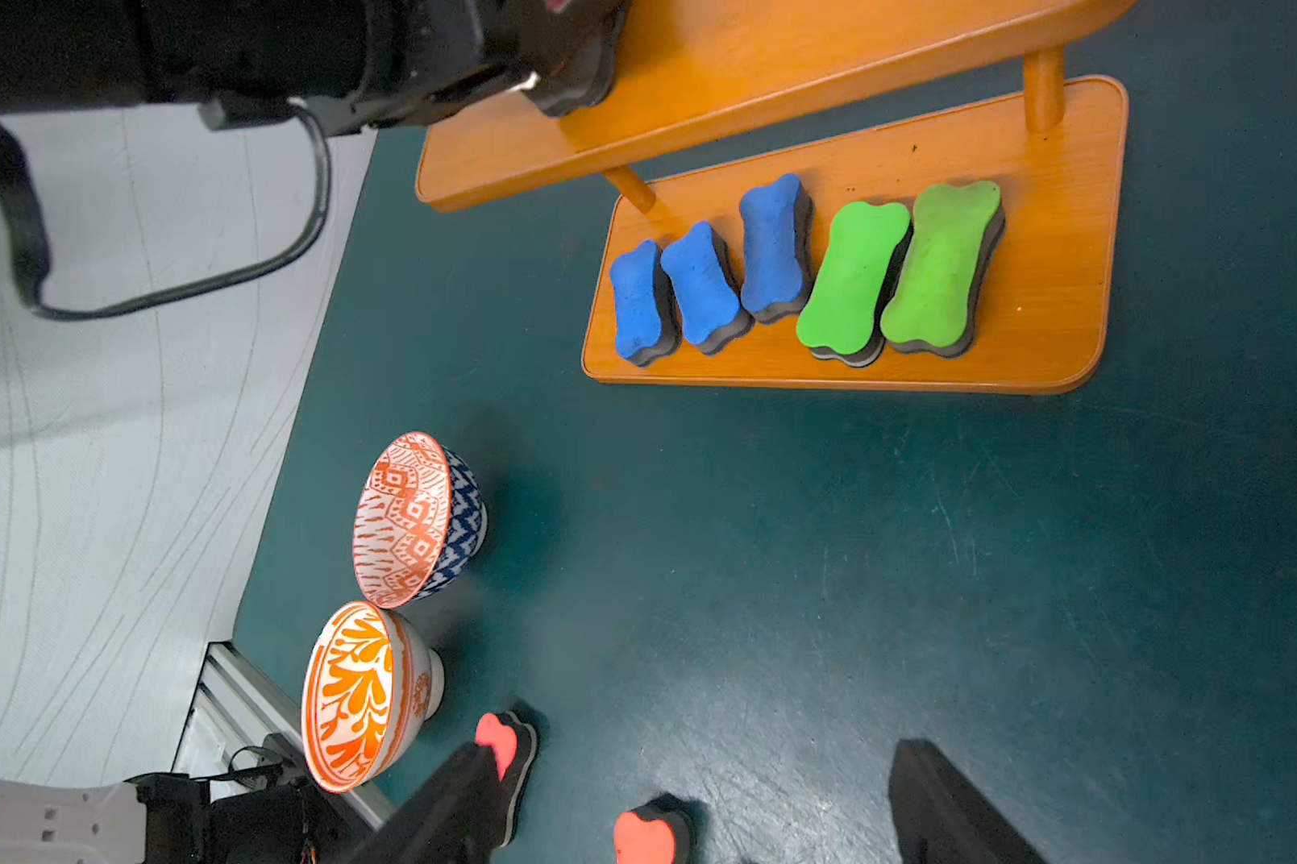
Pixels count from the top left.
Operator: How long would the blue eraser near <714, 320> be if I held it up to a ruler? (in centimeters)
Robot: 7.0
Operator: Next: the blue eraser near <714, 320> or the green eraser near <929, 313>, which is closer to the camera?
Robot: green eraser
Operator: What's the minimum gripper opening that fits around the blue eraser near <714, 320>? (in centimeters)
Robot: 3.5
